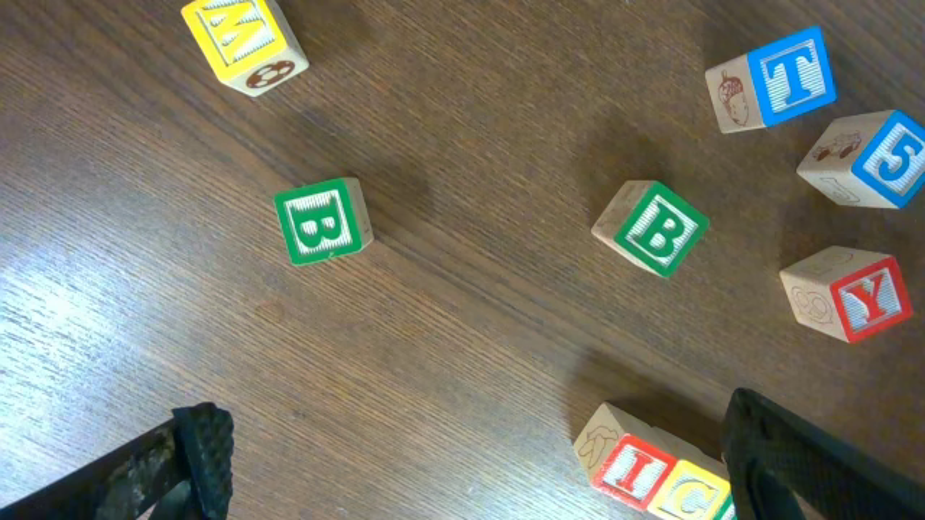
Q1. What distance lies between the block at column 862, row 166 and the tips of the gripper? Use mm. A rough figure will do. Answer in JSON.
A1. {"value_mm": 204}

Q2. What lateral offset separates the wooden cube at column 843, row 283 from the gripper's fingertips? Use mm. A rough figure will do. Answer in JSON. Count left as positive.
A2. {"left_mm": -164}

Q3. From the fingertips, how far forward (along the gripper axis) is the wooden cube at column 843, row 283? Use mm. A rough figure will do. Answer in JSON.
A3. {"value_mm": 105}

